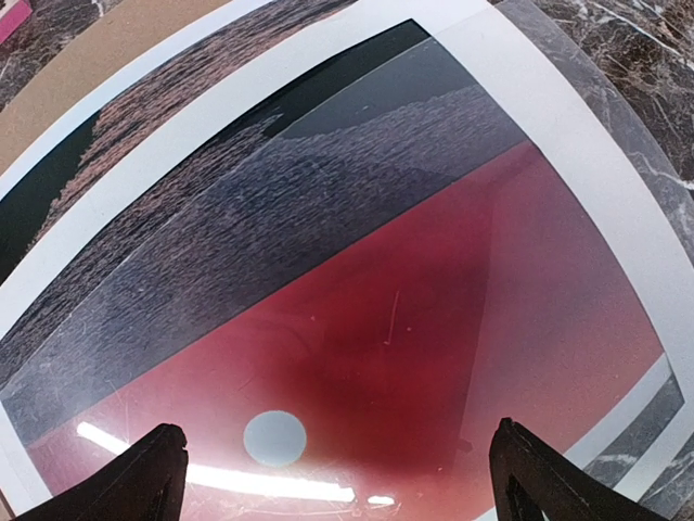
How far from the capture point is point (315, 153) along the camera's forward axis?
150 millimetres

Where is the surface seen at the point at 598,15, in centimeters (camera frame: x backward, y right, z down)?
(-16.6, 17.2, -16.2)

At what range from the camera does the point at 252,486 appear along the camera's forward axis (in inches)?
5.18

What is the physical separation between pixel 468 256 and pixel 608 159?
99 millimetres

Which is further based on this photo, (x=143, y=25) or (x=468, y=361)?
(x=143, y=25)

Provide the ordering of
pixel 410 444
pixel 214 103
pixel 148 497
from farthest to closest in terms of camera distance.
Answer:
pixel 214 103 → pixel 410 444 → pixel 148 497

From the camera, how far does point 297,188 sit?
14.8 centimetres

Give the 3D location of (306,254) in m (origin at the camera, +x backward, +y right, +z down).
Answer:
(-0.144, -0.012, -0.003)

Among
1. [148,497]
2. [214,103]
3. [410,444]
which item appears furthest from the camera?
[214,103]

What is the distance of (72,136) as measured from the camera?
15.9 cm

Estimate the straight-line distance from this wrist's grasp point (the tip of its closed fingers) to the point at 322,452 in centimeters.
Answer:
4.6

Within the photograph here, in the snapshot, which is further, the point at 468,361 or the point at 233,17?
the point at 233,17

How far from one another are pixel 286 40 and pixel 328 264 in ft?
0.368

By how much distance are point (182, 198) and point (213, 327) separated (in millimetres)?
57

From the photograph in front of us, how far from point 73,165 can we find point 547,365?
246 millimetres

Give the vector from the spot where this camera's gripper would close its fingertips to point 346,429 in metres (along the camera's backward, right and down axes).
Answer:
(-0.041, 0.003, 0.013)

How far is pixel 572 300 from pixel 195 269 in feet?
0.527

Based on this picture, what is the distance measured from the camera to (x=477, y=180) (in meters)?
0.147

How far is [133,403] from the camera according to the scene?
13.8 cm

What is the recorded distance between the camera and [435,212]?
14.5 cm

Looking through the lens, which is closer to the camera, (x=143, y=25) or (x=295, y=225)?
(x=295, y=225)

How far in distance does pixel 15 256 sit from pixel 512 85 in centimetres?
27.6

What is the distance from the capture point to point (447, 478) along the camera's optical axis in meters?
0.130

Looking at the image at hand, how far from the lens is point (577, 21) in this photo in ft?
0.540

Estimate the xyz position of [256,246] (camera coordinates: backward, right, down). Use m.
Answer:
(-0.145, -0.032, -0.006)

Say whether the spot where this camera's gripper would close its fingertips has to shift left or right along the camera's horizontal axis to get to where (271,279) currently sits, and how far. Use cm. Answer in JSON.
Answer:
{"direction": "left", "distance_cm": 2.6}

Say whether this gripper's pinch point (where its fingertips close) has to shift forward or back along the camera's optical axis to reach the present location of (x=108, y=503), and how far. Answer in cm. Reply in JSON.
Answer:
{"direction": "back", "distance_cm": 3.8}
